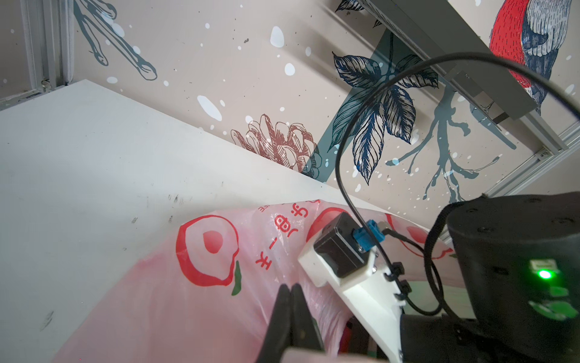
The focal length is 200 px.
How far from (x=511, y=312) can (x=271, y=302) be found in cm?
18.3

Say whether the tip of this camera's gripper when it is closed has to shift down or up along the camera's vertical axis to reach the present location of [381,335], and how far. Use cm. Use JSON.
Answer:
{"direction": "down", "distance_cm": 4.9}

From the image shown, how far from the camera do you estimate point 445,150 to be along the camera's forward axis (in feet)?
2.029

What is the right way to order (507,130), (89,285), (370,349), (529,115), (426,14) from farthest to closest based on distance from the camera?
(507,130), (529,115), (426,14), (89,285), (370,349)

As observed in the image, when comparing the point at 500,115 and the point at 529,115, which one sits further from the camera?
the point at 529,115

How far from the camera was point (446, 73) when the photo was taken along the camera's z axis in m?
0.330

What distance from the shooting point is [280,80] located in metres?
0.461

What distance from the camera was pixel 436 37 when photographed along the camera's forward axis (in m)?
0.292

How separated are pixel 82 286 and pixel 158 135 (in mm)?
266

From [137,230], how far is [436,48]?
0.476m

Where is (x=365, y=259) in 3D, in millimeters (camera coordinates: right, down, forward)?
(53, 53, 140)

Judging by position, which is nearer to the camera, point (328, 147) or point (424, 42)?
point (424, 42)

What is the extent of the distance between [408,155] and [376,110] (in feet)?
0.623

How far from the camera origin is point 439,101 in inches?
20.90

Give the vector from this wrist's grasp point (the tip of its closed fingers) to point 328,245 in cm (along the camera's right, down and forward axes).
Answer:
(2.9, -0.7, 4.8)

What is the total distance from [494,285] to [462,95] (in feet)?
1.203

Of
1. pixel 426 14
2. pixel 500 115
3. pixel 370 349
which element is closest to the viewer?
pixel 370 349

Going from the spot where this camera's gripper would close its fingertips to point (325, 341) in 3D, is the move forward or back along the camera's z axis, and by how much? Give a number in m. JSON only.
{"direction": "forward", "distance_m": 0.066}

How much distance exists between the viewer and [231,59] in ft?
1.398

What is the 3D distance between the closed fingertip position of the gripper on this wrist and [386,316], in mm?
100

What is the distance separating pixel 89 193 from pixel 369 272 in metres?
0.326

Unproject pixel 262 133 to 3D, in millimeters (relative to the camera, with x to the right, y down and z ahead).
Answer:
(-68, -104, 520)

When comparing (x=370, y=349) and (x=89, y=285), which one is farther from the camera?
(x=89, y=285)

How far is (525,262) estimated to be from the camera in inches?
3.69

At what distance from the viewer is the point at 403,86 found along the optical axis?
0.500 meters

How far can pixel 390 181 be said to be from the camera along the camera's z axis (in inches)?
26.01

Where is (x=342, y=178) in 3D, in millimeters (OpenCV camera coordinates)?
(166, 4, 630)
